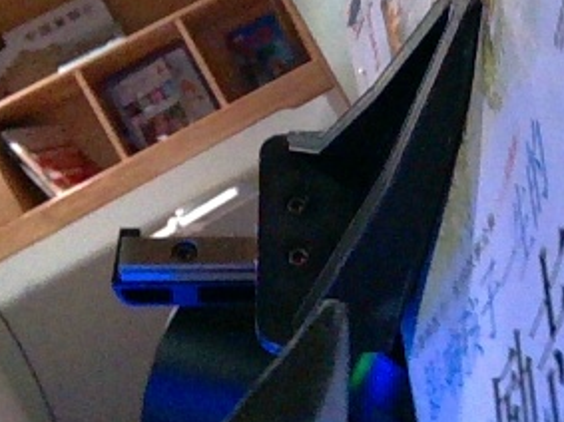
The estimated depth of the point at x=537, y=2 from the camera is 12.4 cm.
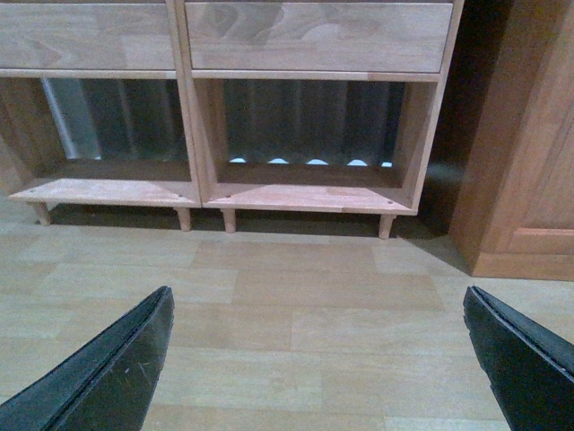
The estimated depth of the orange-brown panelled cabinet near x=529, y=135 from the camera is 73.6 cm.
